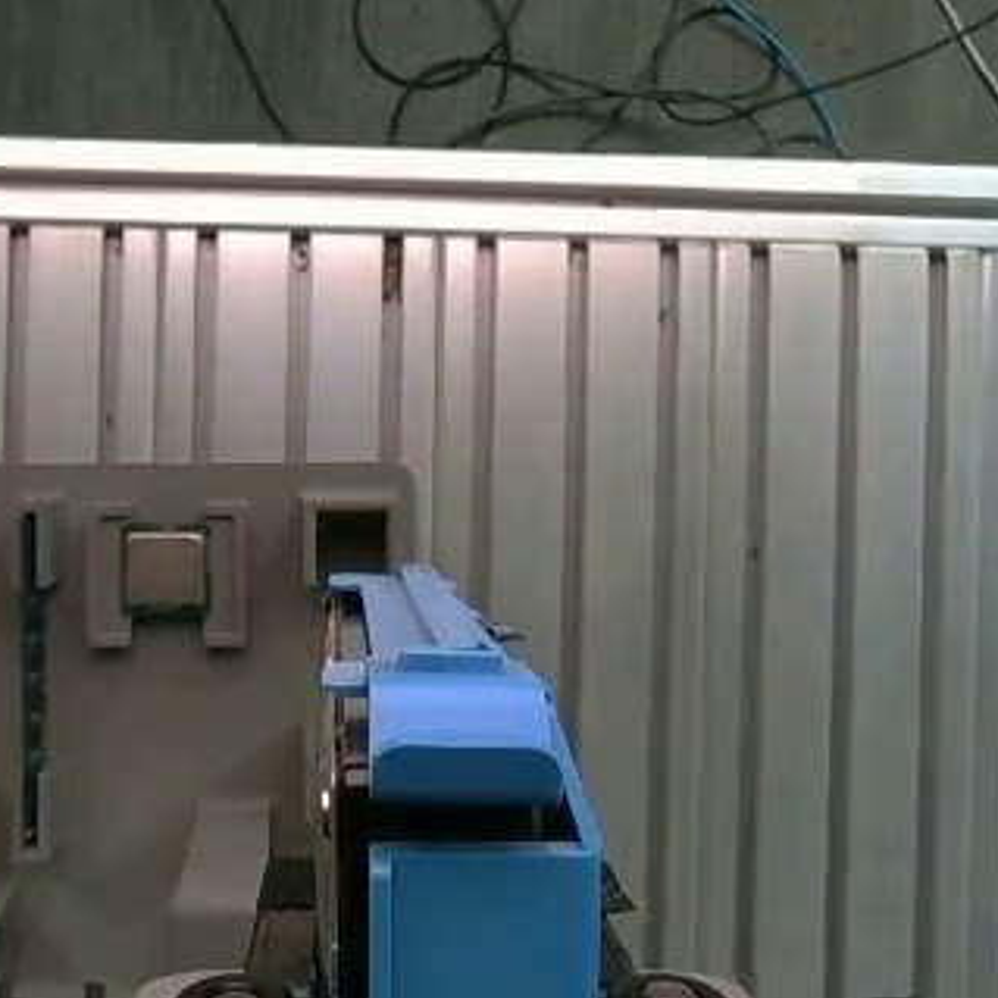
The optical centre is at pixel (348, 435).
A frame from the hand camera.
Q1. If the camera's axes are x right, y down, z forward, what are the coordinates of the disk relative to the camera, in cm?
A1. 1.0, 4.5, 11.0

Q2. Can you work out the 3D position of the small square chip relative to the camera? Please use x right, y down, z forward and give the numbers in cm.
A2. -7.6, 5.6, 51.0

